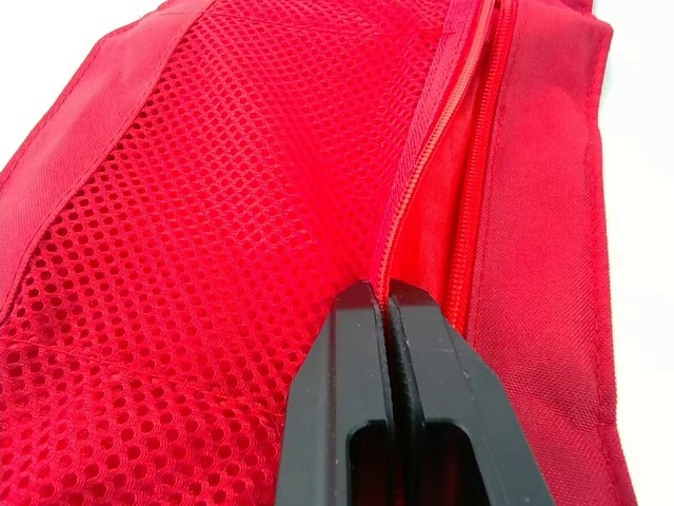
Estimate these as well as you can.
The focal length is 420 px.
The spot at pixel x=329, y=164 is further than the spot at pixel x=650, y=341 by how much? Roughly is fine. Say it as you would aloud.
Three centimetres
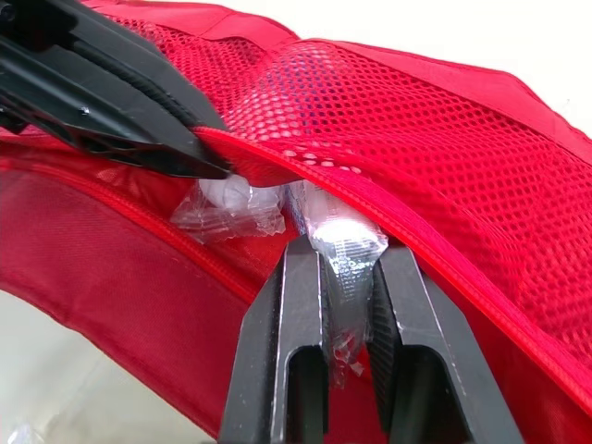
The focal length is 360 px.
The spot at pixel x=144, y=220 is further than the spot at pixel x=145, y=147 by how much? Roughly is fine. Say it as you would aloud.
Two centimetres
